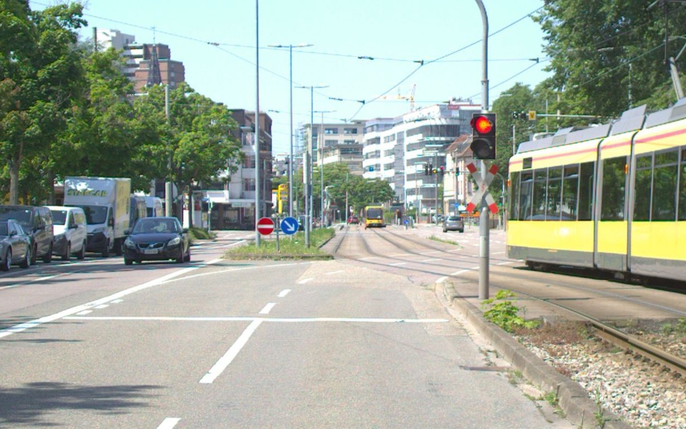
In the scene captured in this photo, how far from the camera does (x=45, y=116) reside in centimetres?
6415

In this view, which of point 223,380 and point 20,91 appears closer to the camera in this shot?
point 223,380

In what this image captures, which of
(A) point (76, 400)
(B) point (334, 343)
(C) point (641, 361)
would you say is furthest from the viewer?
(B) point (334, 343)

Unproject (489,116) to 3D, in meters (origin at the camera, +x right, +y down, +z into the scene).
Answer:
(2.33, -1.55, 30.64)

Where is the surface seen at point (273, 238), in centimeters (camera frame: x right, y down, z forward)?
(-239, 82, 6624)

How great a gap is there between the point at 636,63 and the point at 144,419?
6327 centimetres

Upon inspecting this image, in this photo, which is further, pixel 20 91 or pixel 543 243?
pixel 20 91

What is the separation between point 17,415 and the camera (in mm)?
14449

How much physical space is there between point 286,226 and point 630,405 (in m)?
47.8

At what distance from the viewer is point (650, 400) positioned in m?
16.0

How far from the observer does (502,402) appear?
1601 cm

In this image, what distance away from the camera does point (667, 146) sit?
35.2m

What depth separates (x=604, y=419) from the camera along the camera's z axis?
13.9 m

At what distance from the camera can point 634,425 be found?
43.4ft

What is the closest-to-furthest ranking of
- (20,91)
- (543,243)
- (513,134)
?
(513,134)
(543,243)
(20,91)

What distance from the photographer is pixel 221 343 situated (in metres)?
22.5

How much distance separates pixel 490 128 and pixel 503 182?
0.90 metres

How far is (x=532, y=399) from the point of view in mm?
16555

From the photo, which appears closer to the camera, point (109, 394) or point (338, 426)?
point (338, 426)

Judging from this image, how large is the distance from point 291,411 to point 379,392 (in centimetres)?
186

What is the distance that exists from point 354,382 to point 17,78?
157ft

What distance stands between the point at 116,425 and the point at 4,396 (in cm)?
235

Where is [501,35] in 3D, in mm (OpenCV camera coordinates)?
(2546, -2856, 30867)
